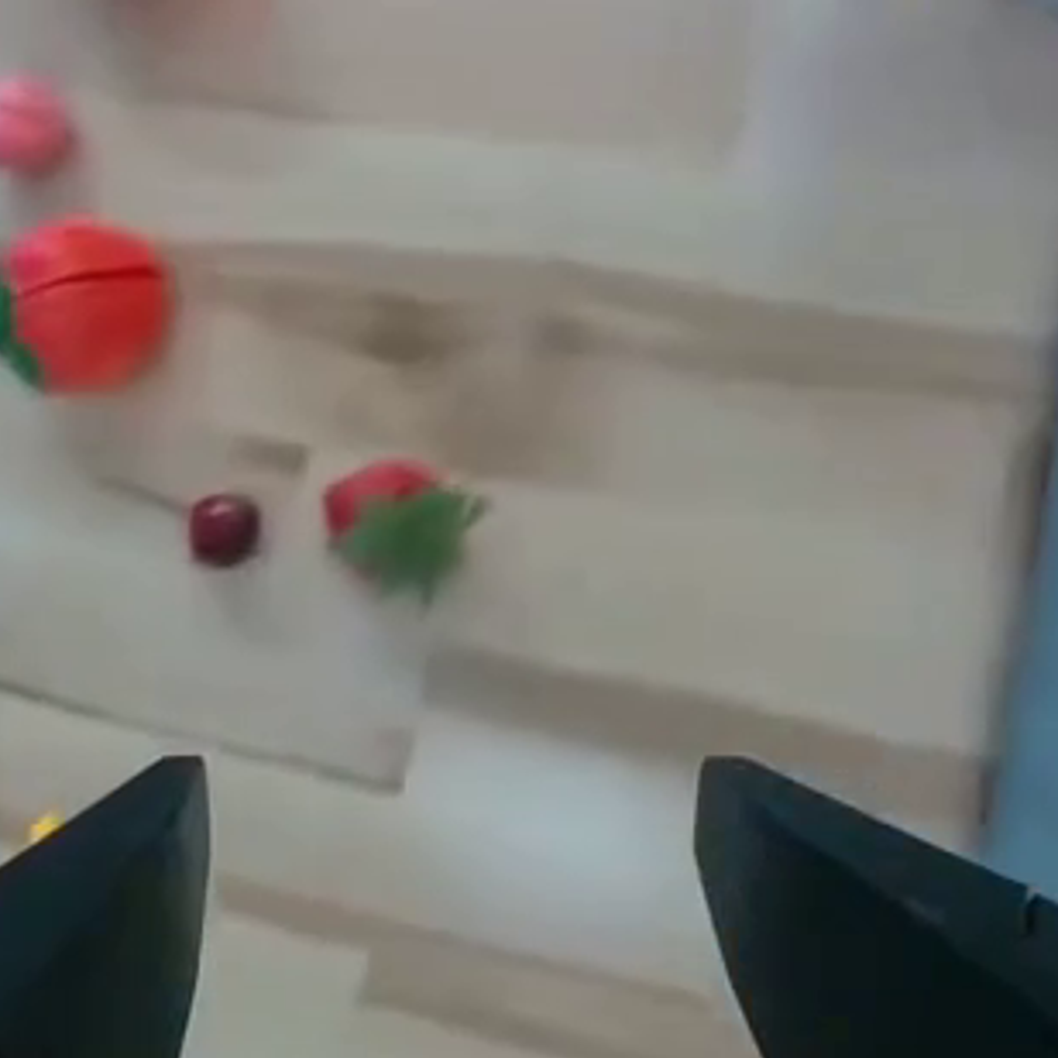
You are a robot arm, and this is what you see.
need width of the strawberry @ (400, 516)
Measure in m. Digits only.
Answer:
0.038
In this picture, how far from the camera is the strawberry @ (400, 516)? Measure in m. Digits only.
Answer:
0.272
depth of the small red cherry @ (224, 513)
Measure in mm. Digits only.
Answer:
298
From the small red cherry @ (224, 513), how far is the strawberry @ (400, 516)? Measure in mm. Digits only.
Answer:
53
